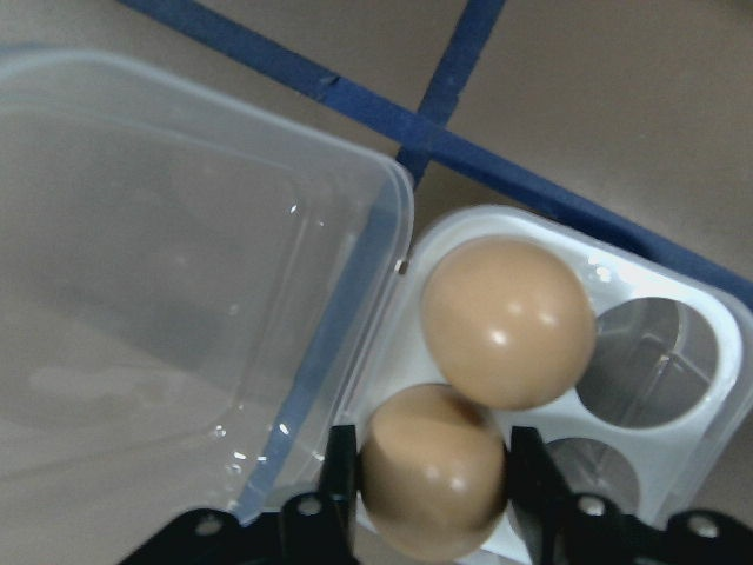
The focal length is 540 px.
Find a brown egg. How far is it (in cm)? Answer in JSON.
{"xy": [432, 453], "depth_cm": 13.5}
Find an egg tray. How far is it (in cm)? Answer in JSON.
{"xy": [641, 446], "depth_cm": 16.4}
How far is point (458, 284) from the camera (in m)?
0.14
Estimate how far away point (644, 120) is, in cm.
16.9
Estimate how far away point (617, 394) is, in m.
0.18
